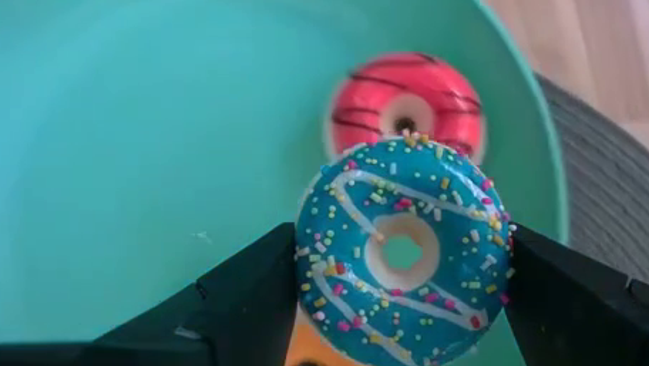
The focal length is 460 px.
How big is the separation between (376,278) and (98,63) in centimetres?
12.9

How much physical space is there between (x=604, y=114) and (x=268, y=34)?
0.406 feet

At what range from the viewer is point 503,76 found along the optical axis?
0.14 m

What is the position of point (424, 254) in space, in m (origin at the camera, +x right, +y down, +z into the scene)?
(0.020, 0.014, 0.093)

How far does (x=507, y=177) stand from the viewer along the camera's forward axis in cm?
13.7

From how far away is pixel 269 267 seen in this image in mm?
83

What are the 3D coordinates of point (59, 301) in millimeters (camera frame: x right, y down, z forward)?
(-83, 37, 153)

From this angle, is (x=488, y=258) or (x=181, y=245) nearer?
(x=488, y=258)

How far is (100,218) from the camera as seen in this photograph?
6.20 inches

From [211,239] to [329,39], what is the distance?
7.9 cm

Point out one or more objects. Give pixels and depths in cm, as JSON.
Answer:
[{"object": "red donut", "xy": [406, 103], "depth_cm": 13.8}, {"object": "teal plate", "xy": [124, 141], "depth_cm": 16.2}, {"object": "tiny blue sprinkled donut", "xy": [400, 254], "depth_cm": 9.4}]

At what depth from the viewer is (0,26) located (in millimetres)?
151

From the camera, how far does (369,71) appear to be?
140 millimetres

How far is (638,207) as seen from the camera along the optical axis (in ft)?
0.49

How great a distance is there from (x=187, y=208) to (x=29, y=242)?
51mm

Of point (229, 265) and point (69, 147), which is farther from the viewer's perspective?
point (69, 147)

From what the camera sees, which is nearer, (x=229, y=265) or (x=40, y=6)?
(x=229, y=265)

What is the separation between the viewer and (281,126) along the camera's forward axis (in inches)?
6.29
